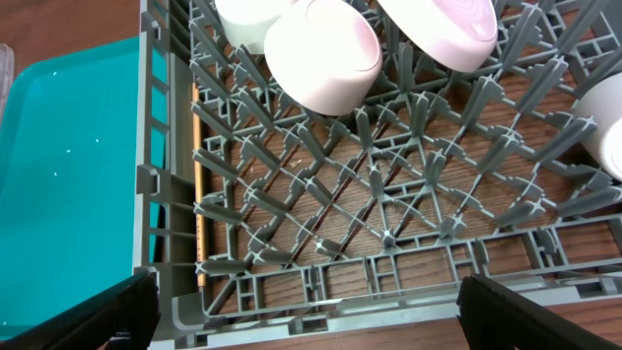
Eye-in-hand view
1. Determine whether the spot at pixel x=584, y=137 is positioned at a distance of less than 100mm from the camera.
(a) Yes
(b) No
b
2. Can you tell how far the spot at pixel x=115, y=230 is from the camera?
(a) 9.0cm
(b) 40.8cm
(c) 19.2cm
b
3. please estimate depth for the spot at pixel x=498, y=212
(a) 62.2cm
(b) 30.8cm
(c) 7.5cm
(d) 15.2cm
b
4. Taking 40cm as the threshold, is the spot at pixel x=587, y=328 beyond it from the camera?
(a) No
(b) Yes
a
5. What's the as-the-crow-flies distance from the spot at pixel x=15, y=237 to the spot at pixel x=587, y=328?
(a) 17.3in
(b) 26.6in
b
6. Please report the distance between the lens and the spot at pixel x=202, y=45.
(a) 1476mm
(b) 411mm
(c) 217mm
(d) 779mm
b
